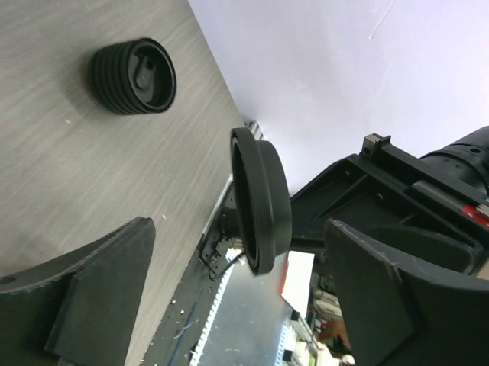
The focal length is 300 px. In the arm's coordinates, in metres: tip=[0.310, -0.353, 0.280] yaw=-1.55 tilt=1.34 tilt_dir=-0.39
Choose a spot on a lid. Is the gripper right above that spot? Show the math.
Lid: at (261, 200)
Spot straight below the gripper: (238, 221)
Offset right in the picture: about -0.001 m
Offset up in the picture: about 0.009 m
Picture right, in the arm's axes = (cos(yaw), sin(yaw)) = (cos(-1.55), sin(-1.55)) = (0.021, -1.000)
Picture up, in the arm's axes = (-sin(yaw), cos(yaw)) = (1.000, 0.021)
Move = offset right * picture right + offset up * picture up = -0.001 * (0.021, -1.000) + 0.009 * (1.000, 0.021) = (0.009, 0.001) m
New position = tip + move = (0.310, -0.353) + (0.009, 0.001) = (0.319, -0.352) m
Length of the move = sqrt(0.009^2 + 0.001^2) = 0.009 m
Lined up (within 0.02 m)? 0.009 < 0.02, so yes
